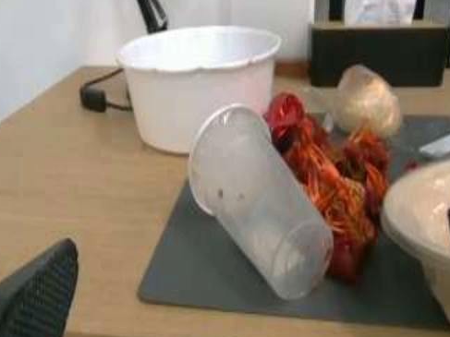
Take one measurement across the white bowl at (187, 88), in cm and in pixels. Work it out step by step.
Real span: about 18.4 cm
Edges: (132, 104), (274, 64)
Span in the image = sqrt((274 - 132)^2 + (104 - 64)^2) = 148 px
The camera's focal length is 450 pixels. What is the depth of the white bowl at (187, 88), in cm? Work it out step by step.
Depth = focal length * real span / span in the image = 450 * 18.4 / 148 = 55.9 cm
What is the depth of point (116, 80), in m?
0.846
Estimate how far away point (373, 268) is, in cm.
37.8
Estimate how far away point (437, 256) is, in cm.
27.0
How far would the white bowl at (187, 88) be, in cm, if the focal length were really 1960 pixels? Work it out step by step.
Depth = focal length * real span / span in the image = 1960 * 18.4 / 148 = 243.7 cm
